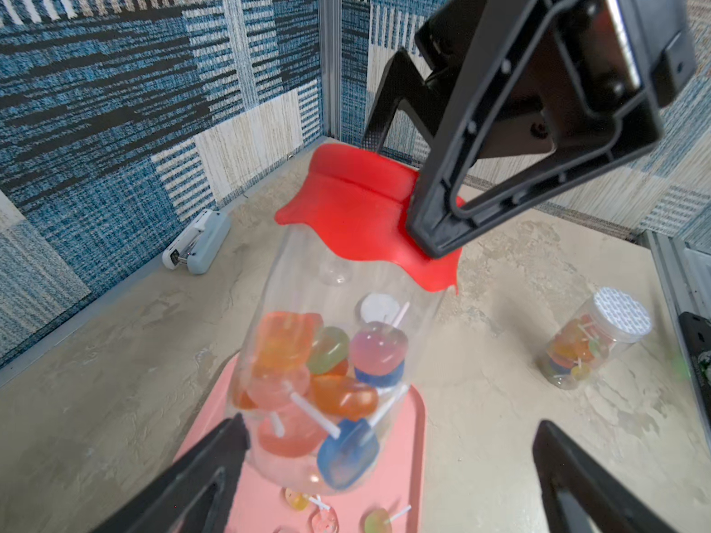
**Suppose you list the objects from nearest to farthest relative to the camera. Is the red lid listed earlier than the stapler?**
yes

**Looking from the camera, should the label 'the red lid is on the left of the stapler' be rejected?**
yes

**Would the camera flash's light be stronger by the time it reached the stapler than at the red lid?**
no

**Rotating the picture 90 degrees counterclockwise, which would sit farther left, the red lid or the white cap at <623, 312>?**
the red lid

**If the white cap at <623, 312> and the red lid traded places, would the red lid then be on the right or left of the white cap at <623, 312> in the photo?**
right

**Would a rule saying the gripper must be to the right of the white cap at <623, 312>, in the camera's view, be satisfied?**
no

